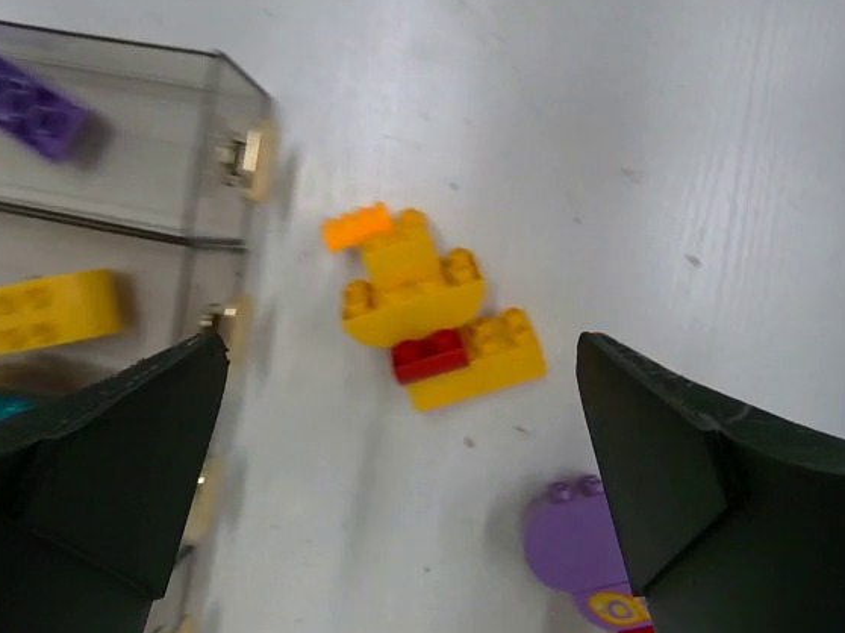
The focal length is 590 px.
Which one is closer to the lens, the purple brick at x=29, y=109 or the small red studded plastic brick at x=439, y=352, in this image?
The small red studded plastic brick.

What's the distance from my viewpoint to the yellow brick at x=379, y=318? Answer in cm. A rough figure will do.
25 centimeters.

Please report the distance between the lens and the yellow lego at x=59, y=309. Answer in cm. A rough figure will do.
27 centimeters.

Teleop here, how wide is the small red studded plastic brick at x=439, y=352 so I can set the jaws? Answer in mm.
16 millimeters.

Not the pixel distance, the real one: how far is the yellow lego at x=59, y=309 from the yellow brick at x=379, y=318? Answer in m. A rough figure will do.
0.15 meters.

